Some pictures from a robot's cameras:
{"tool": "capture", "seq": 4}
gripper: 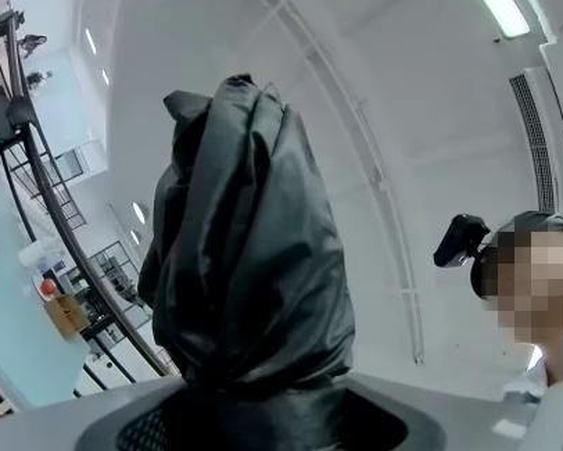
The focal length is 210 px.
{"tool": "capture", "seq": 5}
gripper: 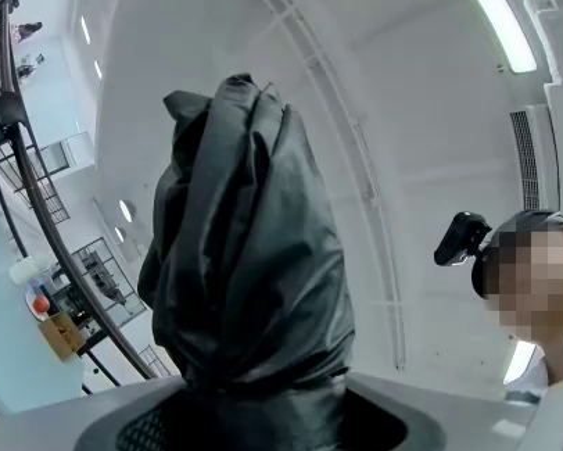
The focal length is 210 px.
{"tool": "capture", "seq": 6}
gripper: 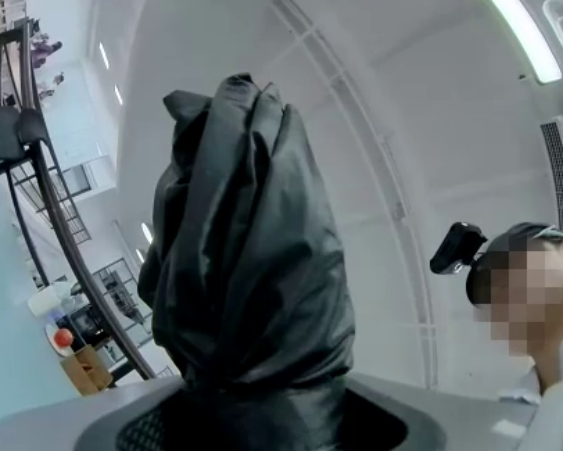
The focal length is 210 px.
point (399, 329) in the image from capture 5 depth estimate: 8 feet
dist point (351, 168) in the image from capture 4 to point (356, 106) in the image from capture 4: 2 feet
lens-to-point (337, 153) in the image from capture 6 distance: 8 feet
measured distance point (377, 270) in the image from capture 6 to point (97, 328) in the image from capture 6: 29 feet
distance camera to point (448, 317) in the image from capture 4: 7 feet
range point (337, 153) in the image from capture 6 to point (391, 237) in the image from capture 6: 4 feet
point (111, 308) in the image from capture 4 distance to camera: 3 feet
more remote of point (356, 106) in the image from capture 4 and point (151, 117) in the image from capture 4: point (151, 117) in the image from capture 4
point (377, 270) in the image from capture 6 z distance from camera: 8 feet
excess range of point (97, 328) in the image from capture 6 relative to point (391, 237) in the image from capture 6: 10 feet
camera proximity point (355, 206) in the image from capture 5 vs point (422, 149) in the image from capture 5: point (422, 149) in the image from capture 5
